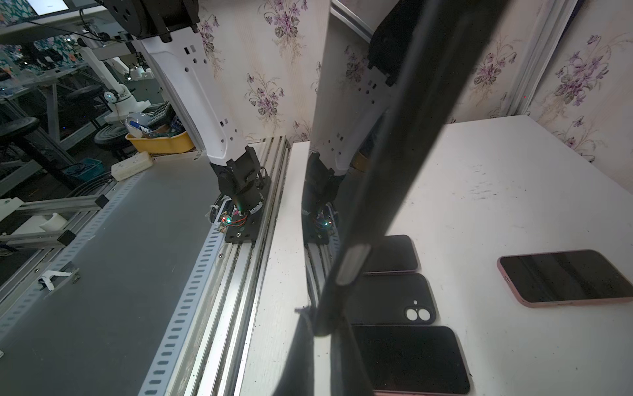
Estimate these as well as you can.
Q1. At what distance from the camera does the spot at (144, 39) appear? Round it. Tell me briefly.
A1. Its depth is about 30 cm.

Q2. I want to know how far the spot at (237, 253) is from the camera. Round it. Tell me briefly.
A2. 46 cm or so.

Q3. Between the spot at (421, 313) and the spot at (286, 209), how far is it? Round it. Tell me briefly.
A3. It comes to 33 cm.

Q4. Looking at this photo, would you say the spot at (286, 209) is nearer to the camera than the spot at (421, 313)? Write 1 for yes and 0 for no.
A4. 0

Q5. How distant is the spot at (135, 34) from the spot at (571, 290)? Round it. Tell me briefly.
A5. About 68 cm apart.

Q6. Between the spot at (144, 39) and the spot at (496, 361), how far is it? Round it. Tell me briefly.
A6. 61 cm or so.

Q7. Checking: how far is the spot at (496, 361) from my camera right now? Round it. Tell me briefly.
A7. About 29 cm.

